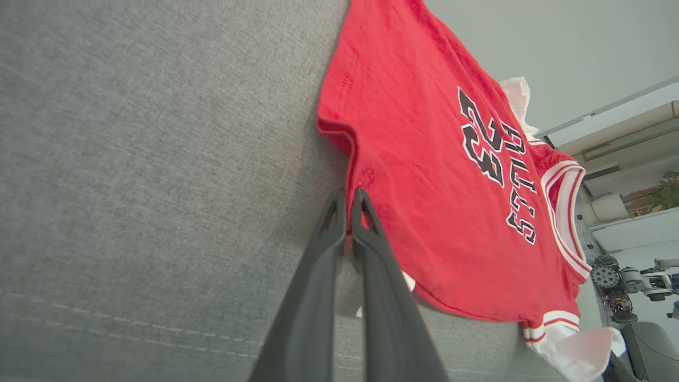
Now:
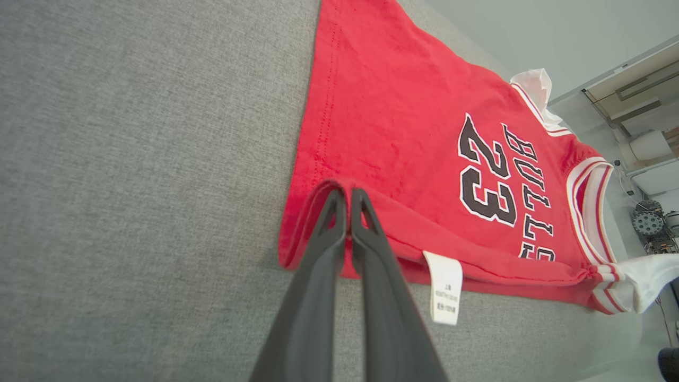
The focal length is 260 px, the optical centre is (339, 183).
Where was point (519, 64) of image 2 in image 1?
hidden
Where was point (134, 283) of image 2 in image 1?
[124, 99]
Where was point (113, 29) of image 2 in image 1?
out of view
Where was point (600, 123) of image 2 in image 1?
hidden
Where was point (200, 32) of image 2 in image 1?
out of view
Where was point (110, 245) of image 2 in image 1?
[109, 54]
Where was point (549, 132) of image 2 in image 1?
[527, 140]
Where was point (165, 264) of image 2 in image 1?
[162, 94]
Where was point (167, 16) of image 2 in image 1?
out of view
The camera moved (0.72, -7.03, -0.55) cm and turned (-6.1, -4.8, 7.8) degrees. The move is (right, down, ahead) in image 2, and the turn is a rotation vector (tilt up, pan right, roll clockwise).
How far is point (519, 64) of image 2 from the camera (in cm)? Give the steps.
Match in image 1: hidden, so can't triangulate
Depth ≈ 73.4 cm
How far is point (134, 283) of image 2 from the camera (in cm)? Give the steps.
Match in image 1: (124, 99)
Lens distortion: too large to triangulate
Depth ≈ 10.1 cm
